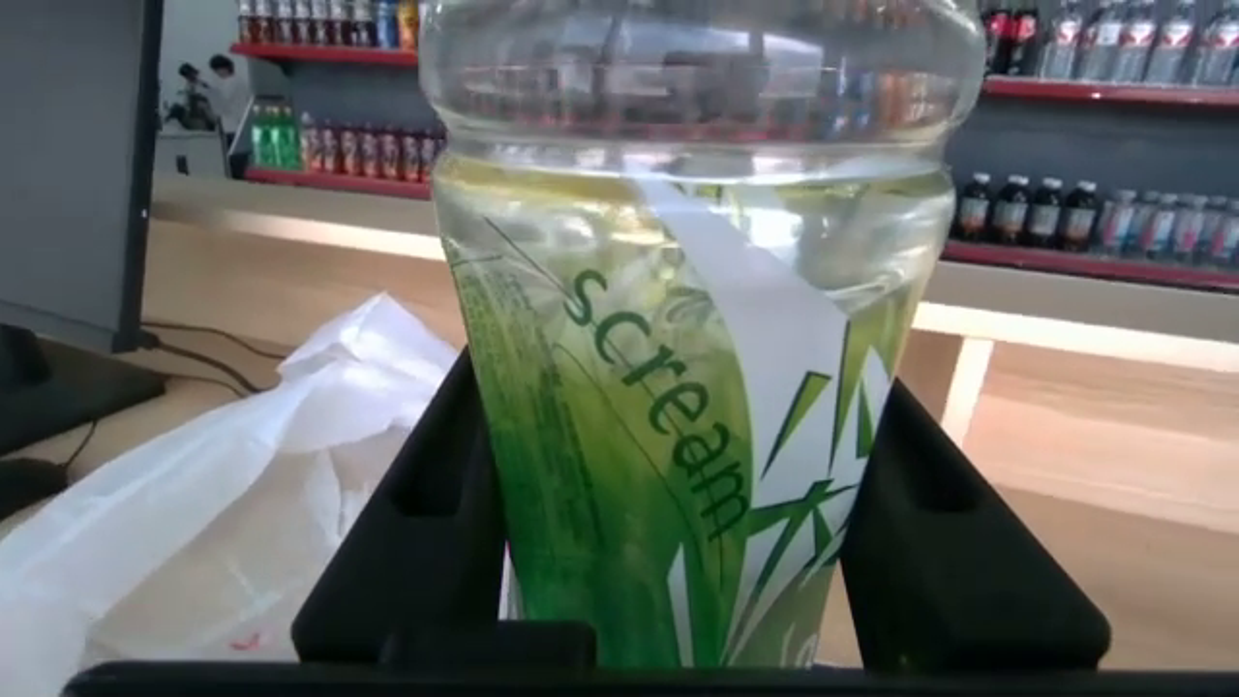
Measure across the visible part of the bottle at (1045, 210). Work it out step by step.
True size ≈ 17.1 cm
Edge pixels: (1037, 246), (1052, 179)
Apparent size = √((1052 - 1037)² + (246 - 179)²) = 69 px
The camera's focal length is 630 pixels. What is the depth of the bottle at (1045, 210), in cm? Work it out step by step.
Distance = focal length × true size / apparent size = 630 × 17.1 / 69 = 156.1 cm
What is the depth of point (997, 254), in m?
1.66
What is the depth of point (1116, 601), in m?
0.38
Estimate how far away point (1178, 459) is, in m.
0.44
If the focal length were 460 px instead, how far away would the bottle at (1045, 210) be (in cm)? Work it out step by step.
Distance = focal length × true size / apparent size = 460 × 17.1 / 69 = 114.0 cm
